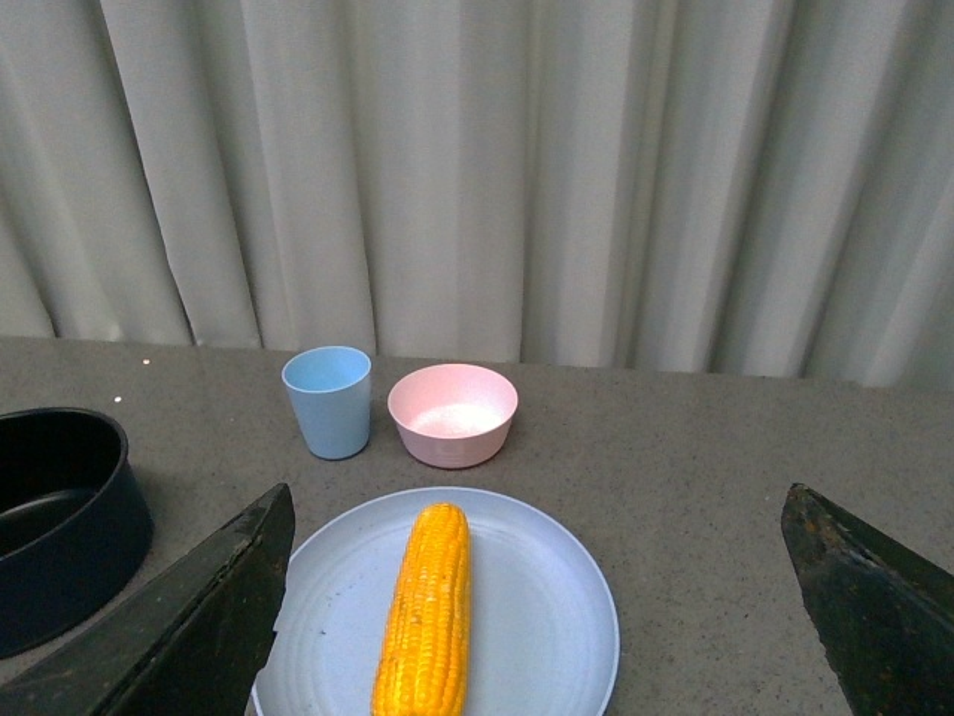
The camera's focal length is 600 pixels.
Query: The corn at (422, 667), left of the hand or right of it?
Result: left
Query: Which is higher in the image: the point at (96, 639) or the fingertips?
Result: the fingertips
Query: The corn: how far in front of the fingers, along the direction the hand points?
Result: 0.118m
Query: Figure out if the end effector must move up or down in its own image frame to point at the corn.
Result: down
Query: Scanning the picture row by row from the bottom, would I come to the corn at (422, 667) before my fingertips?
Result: yes
